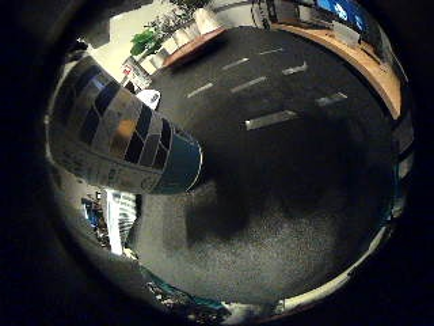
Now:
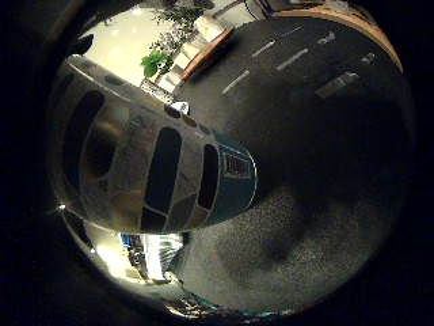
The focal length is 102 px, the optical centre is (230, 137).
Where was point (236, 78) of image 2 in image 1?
[204, 84]
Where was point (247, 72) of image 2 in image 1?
[213, 81]
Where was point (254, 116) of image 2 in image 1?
[202, 124]
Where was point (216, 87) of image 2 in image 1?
[187, 86]
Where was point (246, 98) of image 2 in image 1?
[202, 106]
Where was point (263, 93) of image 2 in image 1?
[215, 106]
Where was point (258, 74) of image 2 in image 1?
[220, 86]
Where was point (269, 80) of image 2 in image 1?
[224, 96]
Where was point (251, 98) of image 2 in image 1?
[206, 108]
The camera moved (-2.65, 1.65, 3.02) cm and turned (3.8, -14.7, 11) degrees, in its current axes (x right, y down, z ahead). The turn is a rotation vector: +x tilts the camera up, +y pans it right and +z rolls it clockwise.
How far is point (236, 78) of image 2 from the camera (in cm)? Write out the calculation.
Match in image 1: (204, 84)
Lens distortion: too large to triangulate
Depth by eye ~ 14.0 cm
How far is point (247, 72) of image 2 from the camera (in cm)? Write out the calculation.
Match in image 1: (213, 81)
Lens distortion: too large to triangulate
Depth by eye ~ 12.9 cm
